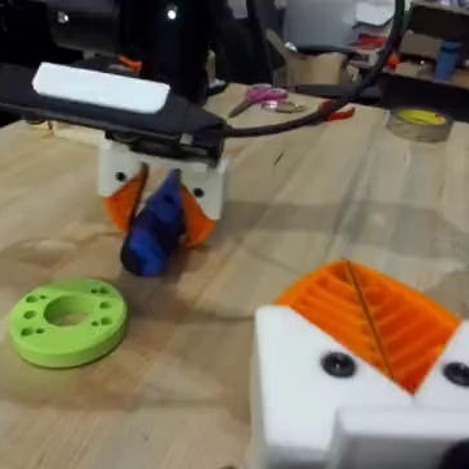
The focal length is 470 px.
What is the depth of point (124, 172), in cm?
42.8
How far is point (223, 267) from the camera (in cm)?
46.8
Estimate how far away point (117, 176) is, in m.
0.431
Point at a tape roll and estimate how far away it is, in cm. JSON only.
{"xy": [417, 124], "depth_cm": 78.8}
